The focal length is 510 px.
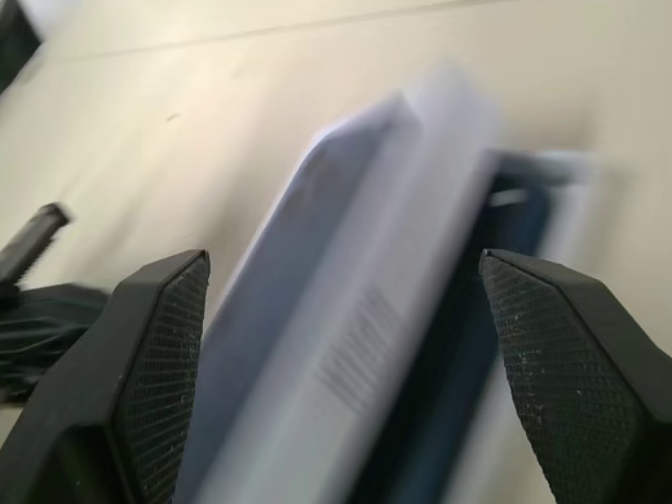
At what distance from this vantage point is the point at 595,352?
0.225 ft

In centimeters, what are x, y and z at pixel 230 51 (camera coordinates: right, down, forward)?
(-8.3, -15.9, 39.1)

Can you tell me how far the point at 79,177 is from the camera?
0.426 meters

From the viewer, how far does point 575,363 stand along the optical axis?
2.86 inches

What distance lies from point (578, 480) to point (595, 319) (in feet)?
0.072

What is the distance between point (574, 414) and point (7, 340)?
7.95 inches

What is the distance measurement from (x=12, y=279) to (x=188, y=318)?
0.163 m

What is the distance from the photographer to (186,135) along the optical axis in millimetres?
363

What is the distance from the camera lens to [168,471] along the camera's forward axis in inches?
2.82

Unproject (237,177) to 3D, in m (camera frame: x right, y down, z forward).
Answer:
(-0.059, -0.045, 0.301)

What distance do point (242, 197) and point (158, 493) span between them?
23.3cm

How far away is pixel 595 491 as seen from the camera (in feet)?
0.225

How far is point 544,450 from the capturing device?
0.081m

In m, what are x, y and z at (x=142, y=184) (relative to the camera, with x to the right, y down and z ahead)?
(-0.141, -0.050, 0.361)

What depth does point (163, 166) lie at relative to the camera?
0.358m

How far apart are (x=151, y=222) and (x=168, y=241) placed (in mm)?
31

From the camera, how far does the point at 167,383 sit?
7.2 centimetres
